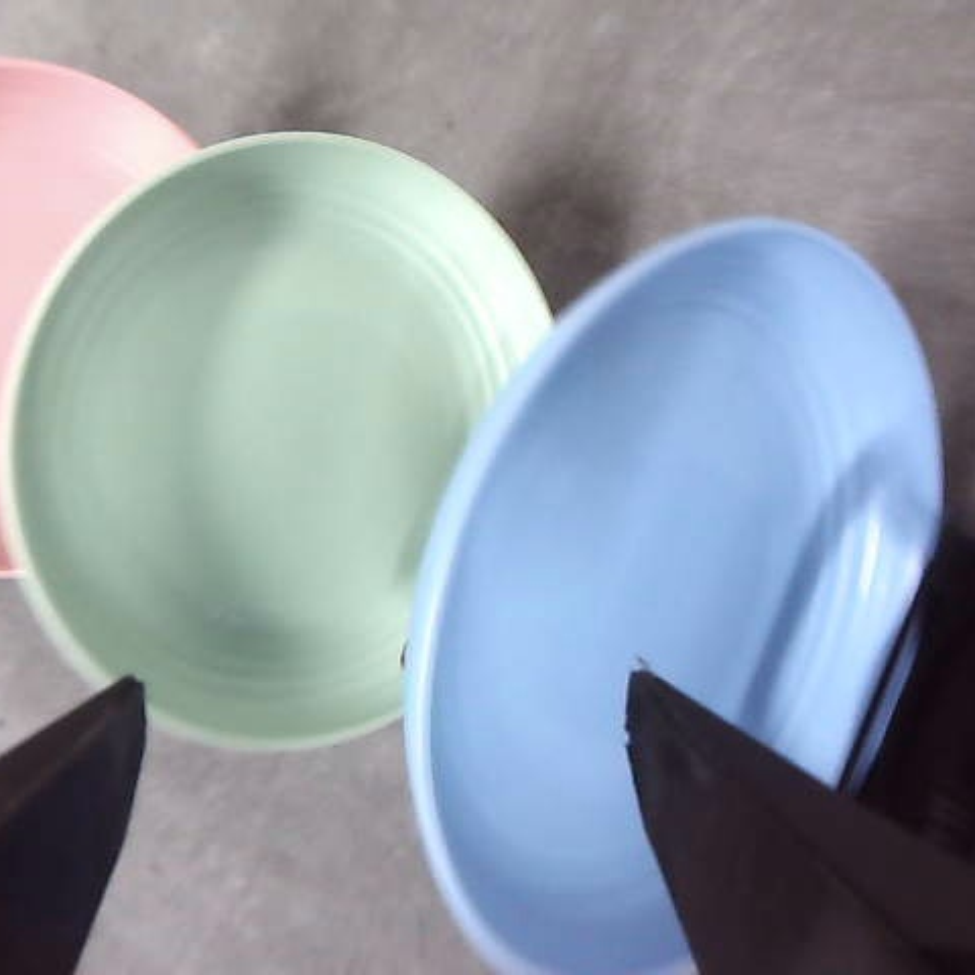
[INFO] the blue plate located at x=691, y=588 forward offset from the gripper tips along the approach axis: 13.2 centimeters
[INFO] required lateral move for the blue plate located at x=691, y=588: right
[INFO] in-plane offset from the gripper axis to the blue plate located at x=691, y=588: right 8.9 centimeters / down 5.2 centimeters
